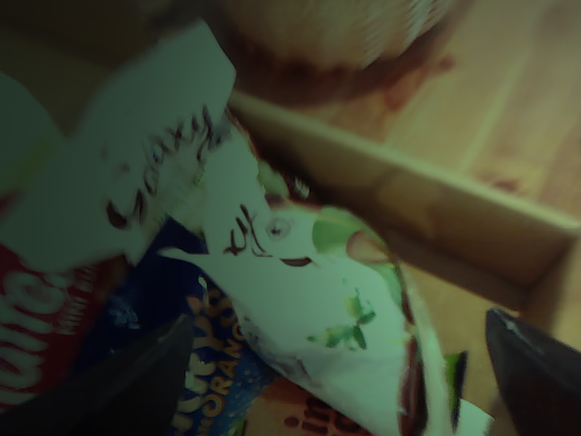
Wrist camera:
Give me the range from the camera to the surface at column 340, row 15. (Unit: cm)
It's 28.5 cm away.
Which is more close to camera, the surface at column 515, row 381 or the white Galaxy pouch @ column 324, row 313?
The surface at column 515, row 381, it seems.
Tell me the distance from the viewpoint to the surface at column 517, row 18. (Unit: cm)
Roughly 35.8 cm.
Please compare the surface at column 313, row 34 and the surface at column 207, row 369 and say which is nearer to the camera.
The surface at column 207, row 369 is closer to the camera.
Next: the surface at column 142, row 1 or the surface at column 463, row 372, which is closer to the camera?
The nearer one is the surface at column 463, row 372.
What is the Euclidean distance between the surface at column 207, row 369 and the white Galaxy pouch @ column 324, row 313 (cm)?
About 5.8 cm apart.
